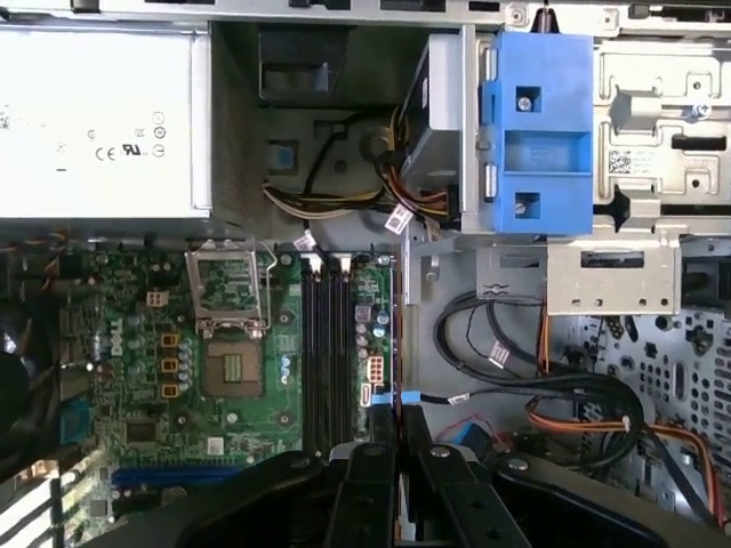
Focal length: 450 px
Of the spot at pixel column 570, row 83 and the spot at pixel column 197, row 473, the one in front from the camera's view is the spot at pixel column 570, row 83.
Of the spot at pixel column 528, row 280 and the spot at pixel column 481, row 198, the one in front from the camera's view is the spot at pixel column 481, row 198.
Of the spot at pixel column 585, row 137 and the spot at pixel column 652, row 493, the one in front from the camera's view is the spot at pixel column 585, row 137.
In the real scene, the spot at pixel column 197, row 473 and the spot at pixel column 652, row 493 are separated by 12.0 inches, point to point.
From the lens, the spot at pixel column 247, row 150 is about 10.3 inches away.
